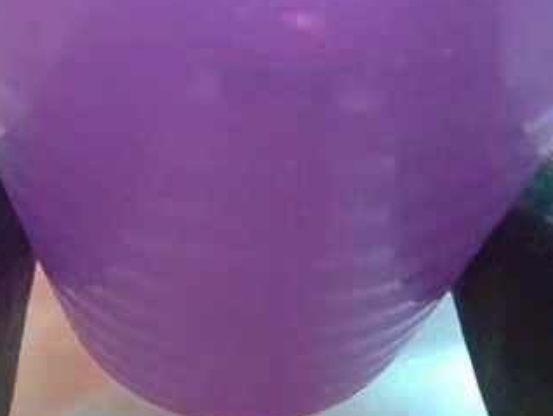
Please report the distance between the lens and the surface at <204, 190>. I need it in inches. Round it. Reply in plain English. From the viewpoint of this photo, the surface at <204, 190> is 2 inches away.
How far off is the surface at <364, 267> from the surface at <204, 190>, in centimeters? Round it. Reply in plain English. From the surface at <204, 190> to the surface at <364, 267> it is 2 centimeters.
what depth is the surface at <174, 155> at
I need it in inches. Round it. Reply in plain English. Along the camera's viewing axis, the surface at <174, 155> is 2 inches out.
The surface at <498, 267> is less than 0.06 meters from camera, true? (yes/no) no
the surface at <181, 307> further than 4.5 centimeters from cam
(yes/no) yes
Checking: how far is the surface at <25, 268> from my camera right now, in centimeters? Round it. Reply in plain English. The camera is separated from the surface at <25, 268> by 8 centimeters.
